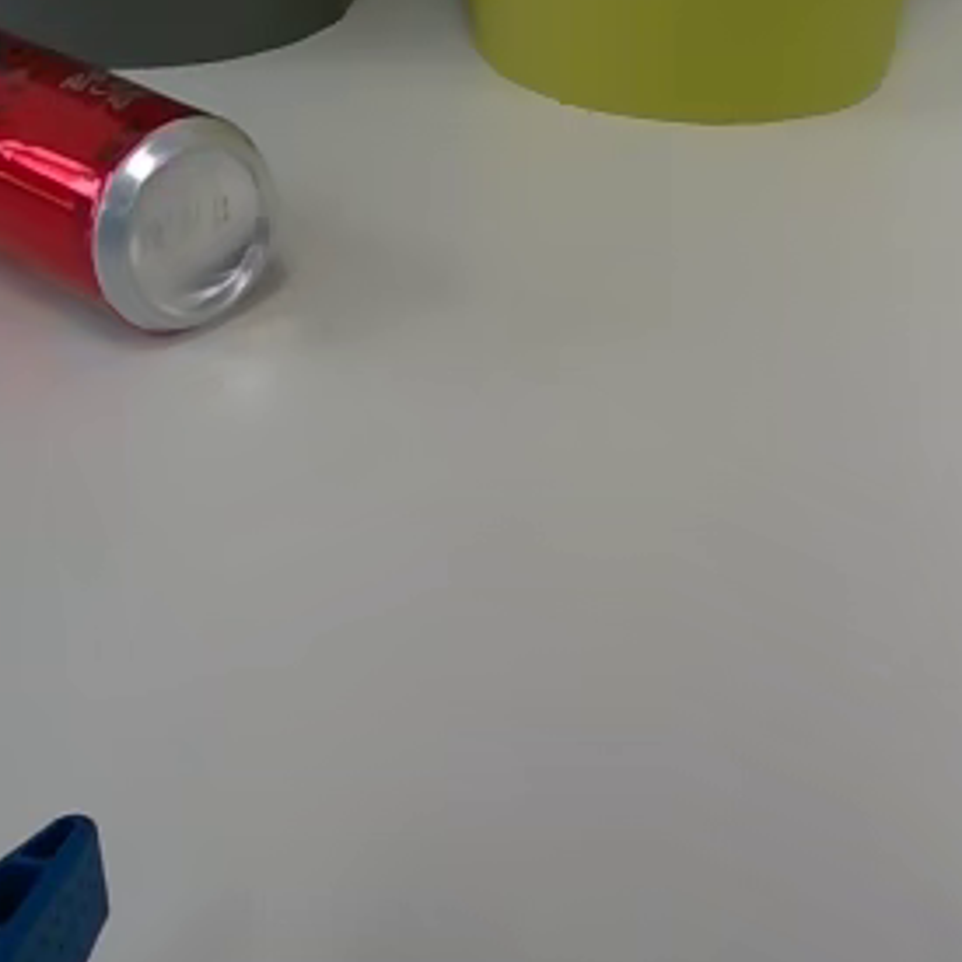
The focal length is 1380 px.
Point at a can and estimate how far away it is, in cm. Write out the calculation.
Position in the image: (152, 211)
Edges: (19, 259), (117, 77)
Size in the image = √((117 - 19)² + (259 - 77)²) = 207 px
True size ≈ 4.9 cm
Distance = focal length × true size / size in the image = 1380 × 4.9 / 207 = 32.7 cm
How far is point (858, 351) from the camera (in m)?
0.34
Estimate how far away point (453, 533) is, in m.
0.28
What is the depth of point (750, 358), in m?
0.34
